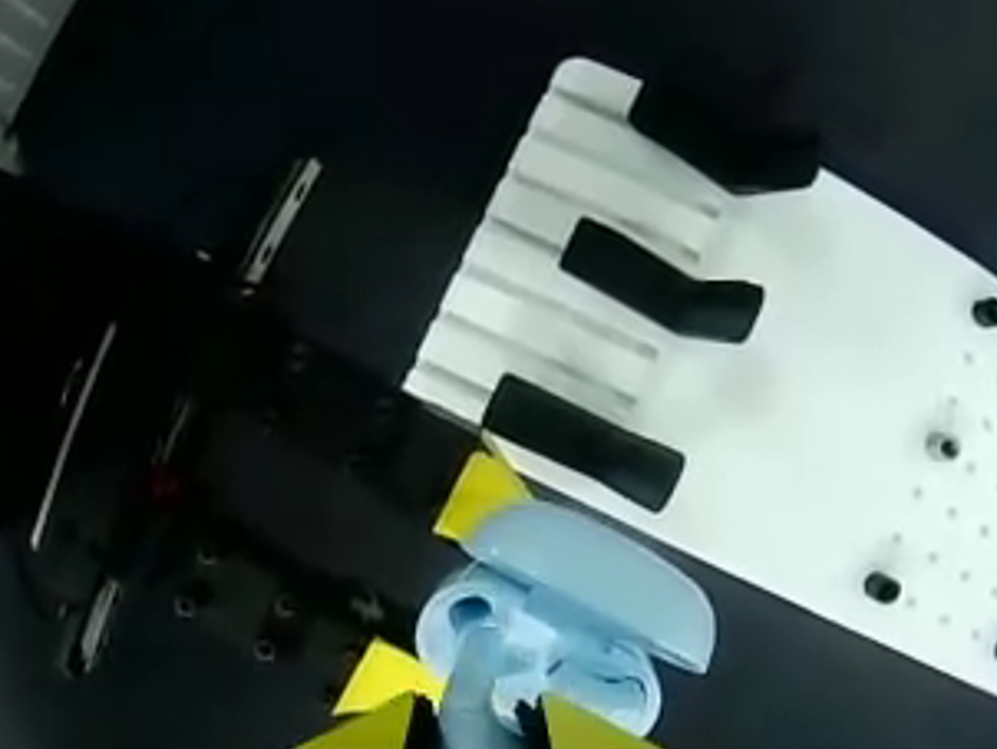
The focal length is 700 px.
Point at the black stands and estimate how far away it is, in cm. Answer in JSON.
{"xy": [652, 285], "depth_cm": 22.8}
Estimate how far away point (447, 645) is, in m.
0.13
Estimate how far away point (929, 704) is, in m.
0.25
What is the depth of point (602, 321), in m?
0.25
